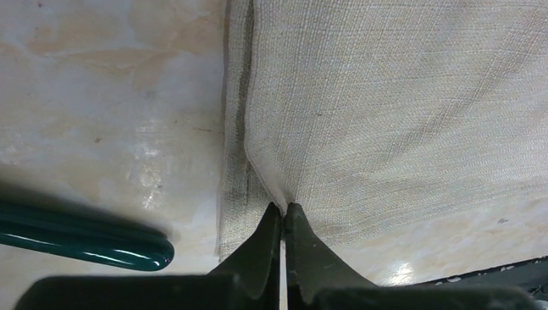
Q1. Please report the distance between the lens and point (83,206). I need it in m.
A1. 0.128

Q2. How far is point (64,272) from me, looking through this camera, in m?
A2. 0.152

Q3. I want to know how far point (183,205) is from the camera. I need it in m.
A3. 0.143

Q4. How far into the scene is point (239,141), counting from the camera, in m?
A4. 0.127

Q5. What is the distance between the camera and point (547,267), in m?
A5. 0.361

